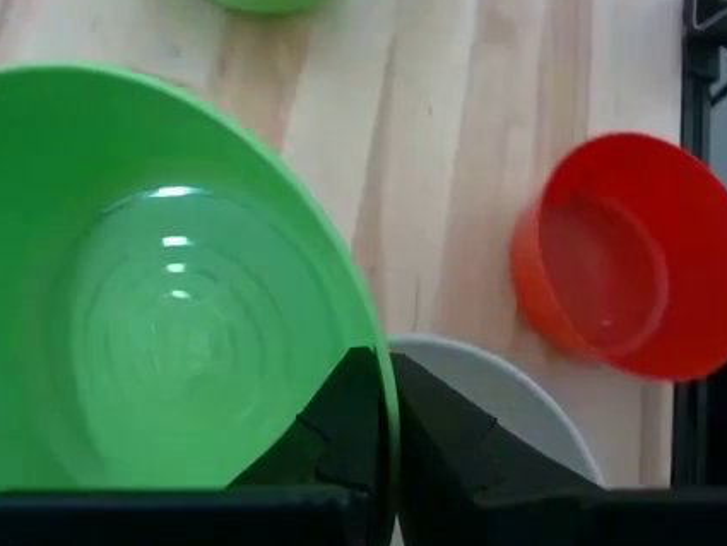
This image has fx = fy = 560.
is pixel [183, 71] more distant from the lens than pixel [100, 425]
(yes/no)
Yes.
Work out how far pixel [129, 84] is from pixel [100, 425]. Give it in centimeters.
9.3 cm.
What is the Euclidean distance between pixel [240, 45] and pixel [183, 71]? Give it in centimeters.
3.2 cm.
Please report the distance between the lens and pixel [62, 474]. Give it in centimeters.
14.2 cm.
please estimate depth for pixel [662, 86]
Give it in centimeters.
35.8 cm.
Please give distance of pixel [662, 86] from pixel [124, 36]. Give it in centimeters.
31.8 cm.
